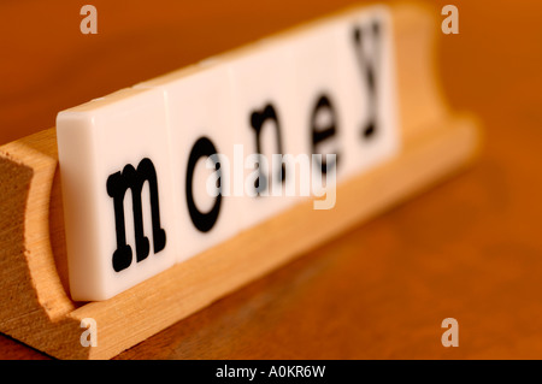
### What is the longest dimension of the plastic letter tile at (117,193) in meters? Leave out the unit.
0.019

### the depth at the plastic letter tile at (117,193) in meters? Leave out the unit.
0.136

